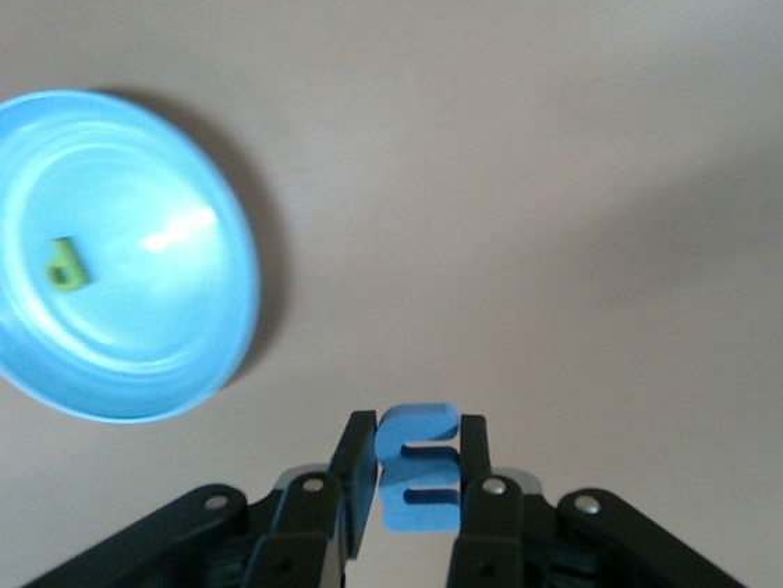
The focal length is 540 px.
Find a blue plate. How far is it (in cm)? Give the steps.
Pixel: (131, 273)
Edges: (129, 103), (129, 421)
Span in the image = 421 − 103 = 318 px
True span ≈ 19.3 cm
Distance from the camera = focal length × true span / span in the image = 540 × 19.3 / 318 = 32.8 cm
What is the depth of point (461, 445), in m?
0.14
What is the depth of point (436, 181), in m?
0.30
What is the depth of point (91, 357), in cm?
34.6
